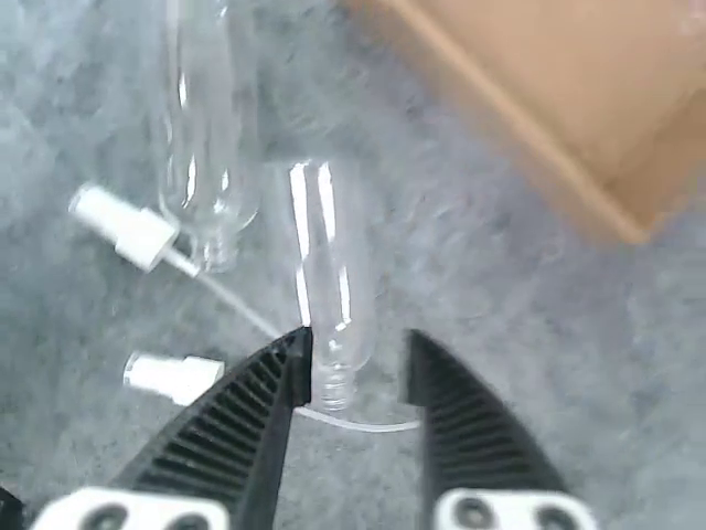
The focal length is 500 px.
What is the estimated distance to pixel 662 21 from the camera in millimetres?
239

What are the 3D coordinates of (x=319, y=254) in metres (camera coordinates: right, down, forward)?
(-0.021, -0.005, 0.240)

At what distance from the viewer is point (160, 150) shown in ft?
0.750

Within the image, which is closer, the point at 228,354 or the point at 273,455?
the point at 273,455

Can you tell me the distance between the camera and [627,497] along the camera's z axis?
0.871ft

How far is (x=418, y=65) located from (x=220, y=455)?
185 millimetres

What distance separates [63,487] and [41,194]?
142 mm

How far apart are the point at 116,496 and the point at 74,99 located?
0.689 feet

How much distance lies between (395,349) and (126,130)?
0.532ft

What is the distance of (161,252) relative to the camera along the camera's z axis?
0.225 metres

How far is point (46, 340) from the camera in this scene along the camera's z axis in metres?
0.236

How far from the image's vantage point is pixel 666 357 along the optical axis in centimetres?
25.9

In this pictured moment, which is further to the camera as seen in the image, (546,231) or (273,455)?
(546,231)

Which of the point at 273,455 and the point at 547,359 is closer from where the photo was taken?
the point at 273,455

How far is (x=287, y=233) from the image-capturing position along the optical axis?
0.237m

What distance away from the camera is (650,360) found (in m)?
0.258

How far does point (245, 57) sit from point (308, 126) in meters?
0.041

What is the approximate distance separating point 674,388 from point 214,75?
0.277 metres

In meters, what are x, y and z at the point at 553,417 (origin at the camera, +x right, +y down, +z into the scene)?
(0.098, 0.078, 0.258)

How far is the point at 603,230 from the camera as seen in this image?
0.208 meters

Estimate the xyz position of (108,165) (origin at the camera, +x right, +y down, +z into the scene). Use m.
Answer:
(-0.116, -0.046, 0.228)
